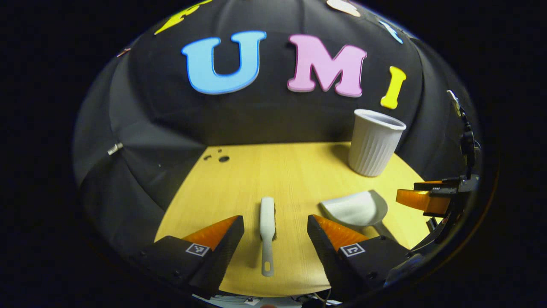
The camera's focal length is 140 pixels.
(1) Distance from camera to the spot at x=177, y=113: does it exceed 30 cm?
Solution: yes
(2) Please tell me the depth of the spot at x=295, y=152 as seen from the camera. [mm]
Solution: 677 mm
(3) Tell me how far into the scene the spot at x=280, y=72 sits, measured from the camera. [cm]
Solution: 46 cm
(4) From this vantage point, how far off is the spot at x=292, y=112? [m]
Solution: 0.61 m
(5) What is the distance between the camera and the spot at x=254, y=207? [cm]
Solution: 39 cm
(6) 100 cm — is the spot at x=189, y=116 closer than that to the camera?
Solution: yes
